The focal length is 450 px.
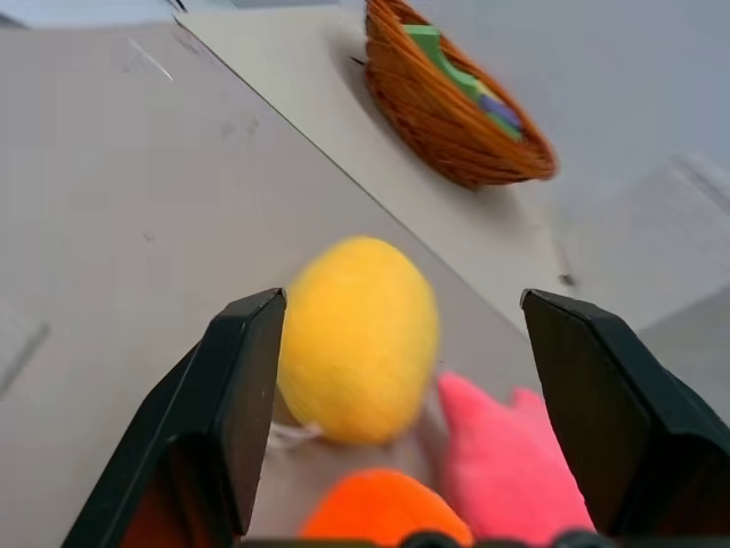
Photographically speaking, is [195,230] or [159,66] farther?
[159,66]

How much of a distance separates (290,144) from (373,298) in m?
0.165

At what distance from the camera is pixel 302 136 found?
0.312 meters

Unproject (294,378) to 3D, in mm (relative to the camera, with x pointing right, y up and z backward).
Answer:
(-25, -36, -158)

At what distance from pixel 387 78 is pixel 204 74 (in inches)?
7.26

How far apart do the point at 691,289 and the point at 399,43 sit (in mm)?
321

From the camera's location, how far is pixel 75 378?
0.435 feet

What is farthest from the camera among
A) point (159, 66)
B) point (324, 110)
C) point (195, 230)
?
point (324, 110)

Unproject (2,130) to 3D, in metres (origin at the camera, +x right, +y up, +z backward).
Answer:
(-0.134, 0.054, -0.164)

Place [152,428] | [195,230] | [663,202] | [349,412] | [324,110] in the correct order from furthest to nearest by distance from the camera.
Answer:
[663,202], [324,110], [195,230], [349,412], [152,428]

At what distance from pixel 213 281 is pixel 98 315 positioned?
1.87 inches

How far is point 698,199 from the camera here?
415 mm

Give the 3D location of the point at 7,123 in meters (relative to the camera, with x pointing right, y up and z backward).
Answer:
(-0.135, 0.058, -0.167)

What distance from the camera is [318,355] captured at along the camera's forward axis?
154 millimetres

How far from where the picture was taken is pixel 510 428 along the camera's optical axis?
17.5 centimetres

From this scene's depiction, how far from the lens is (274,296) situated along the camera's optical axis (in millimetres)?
99

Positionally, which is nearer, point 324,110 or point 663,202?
point 324,110

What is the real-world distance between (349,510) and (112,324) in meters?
0.097

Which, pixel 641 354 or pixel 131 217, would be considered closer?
pixel 641 354

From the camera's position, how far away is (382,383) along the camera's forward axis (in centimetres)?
15.7

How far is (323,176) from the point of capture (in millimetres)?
297

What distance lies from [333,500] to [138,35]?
0.270m

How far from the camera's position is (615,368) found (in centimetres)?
6.8
